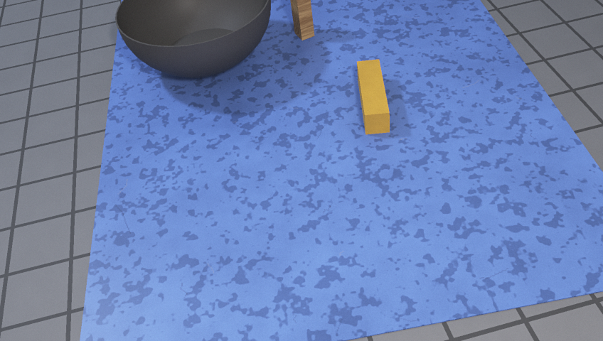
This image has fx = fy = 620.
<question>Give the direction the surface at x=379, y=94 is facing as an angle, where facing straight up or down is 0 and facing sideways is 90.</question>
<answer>0 deg</answer>
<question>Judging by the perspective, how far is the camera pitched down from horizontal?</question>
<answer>45 deg</answer>
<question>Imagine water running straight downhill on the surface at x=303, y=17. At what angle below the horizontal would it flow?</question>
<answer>89 deg</answer>
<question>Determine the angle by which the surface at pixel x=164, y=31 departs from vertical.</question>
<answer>45 deg</answer>
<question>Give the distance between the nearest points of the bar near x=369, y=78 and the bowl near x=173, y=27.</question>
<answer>0.08 meters</answer>
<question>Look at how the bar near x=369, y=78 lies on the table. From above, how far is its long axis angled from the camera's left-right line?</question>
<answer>89 deg</answer>
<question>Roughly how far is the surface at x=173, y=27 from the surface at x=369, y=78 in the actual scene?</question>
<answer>0.21 meters</answer>
